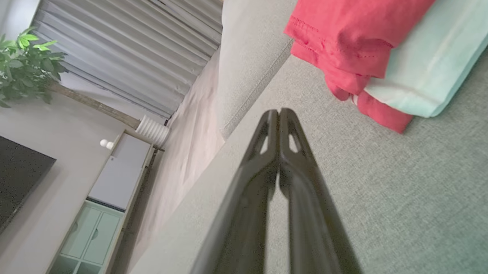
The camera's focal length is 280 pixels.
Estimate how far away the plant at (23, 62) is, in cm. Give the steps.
Real size ~ 67.4 cm
Endpoints: (20, 33), (27, 98)
Size in pixels = sqrt((27 - 20)**2 + (98 - 33)**2) = 65 px
Depth = focal length * real size / size in pixels = 280 * 67.4 / 65 = 290.3 cm
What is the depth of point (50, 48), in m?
2.98
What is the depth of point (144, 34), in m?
3.56
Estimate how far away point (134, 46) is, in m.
3.61
